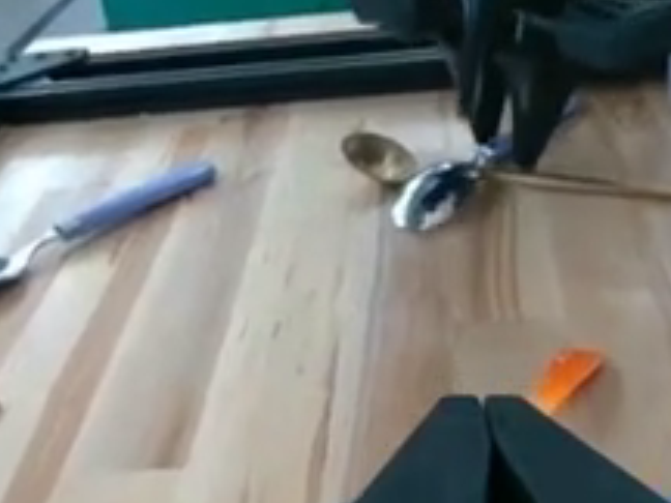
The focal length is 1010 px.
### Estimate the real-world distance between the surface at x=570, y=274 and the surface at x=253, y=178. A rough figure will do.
My estimate is 19 cm.

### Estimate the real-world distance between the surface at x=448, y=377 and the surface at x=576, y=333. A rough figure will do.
My estimate is 5 cm.

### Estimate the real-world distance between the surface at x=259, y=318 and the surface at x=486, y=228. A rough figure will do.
My estimate is 11 cm.

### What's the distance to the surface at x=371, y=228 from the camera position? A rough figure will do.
47 cm, roughly.

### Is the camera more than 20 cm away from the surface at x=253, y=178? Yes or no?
yes

